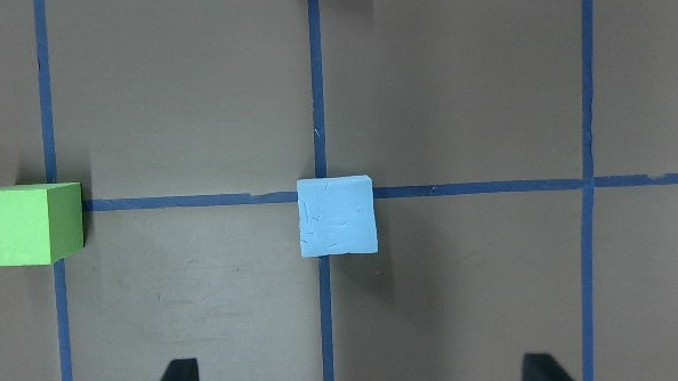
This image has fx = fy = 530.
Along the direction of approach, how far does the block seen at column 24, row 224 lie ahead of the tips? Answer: For the fingertips to be even with the block seen at column 24, row 224, the arm must advance 25 cm.
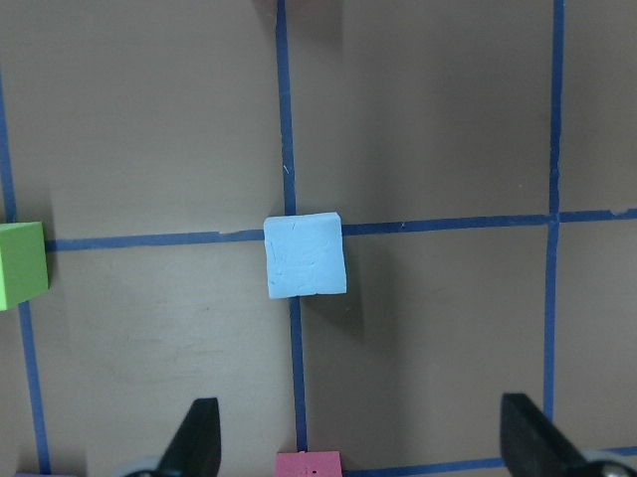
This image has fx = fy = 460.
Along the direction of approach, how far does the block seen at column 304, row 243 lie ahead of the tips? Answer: For the fingertips to be even with the block seen at column 304, row 243, the arm must advance 20 cm.
